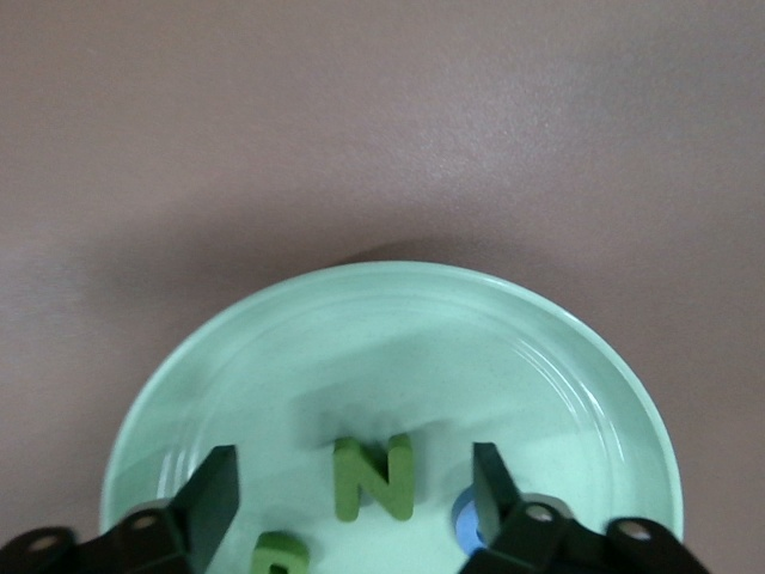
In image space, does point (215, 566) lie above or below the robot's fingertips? below
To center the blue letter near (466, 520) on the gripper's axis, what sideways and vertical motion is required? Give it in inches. right 1.7, down 1.2
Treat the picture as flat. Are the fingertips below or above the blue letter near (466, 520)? above
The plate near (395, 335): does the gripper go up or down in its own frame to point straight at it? up
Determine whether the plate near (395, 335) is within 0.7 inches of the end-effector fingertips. no
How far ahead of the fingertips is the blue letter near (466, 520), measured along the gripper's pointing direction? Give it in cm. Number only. 0.9
